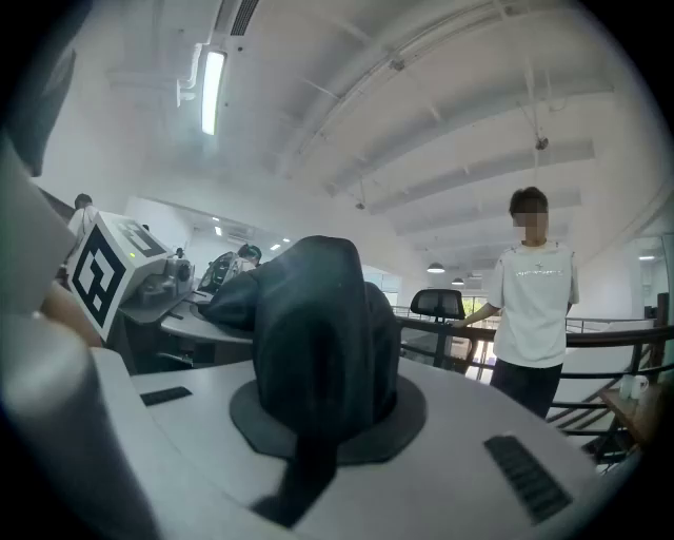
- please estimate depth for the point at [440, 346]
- Roughly 0.906 metres.
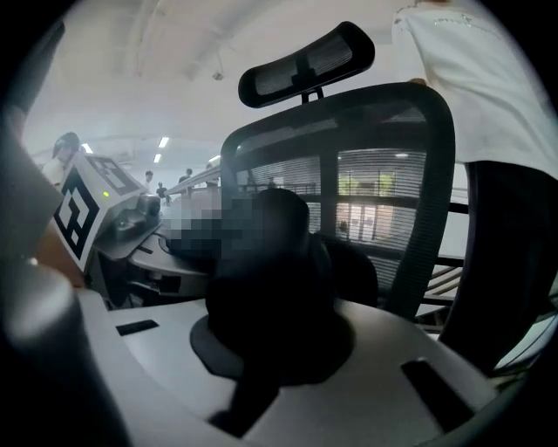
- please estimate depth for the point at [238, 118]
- Roughly 3.112 metres.
